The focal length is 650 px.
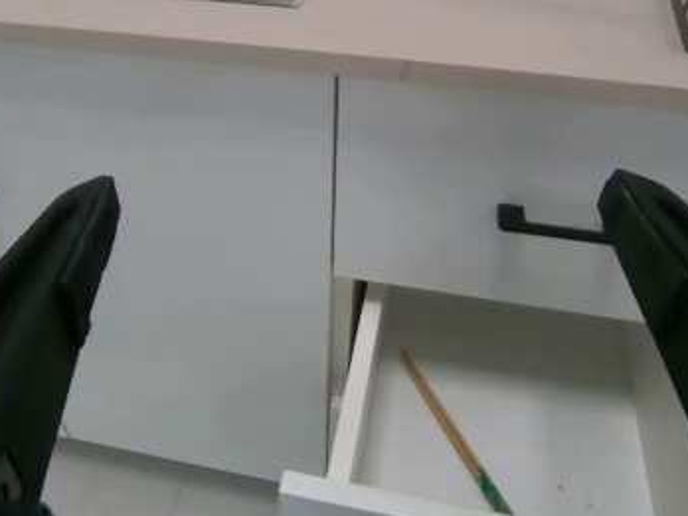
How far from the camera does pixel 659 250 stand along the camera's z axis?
0.373 ft

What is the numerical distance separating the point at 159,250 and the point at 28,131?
15.8cm

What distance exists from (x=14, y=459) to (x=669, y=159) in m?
0.48

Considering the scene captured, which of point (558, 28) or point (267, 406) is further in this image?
point (267, 406)

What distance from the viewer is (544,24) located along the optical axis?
0.48m

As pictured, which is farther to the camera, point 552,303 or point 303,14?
point 552,303

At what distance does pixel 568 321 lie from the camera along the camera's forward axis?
796 mm

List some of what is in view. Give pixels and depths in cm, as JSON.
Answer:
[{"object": "drawer", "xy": [368, 364], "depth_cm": 58.6}, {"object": "wooden chopstick", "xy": [449, 435], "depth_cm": 68.8}]

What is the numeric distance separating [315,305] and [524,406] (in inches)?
10.44

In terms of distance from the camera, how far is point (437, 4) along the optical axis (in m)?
0.51

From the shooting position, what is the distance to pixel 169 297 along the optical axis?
2.183ft

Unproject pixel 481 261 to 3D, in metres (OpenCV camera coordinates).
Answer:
(0.118, 0.003, 0.566)

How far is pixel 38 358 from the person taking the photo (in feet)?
0.30

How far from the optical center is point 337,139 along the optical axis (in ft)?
1.66

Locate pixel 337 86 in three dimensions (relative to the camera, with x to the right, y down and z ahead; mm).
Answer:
(-6, -127, 474)

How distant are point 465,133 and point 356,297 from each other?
22.7cm

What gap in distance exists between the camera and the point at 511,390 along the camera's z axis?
28.75 inches

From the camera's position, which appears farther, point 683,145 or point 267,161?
point 267,161
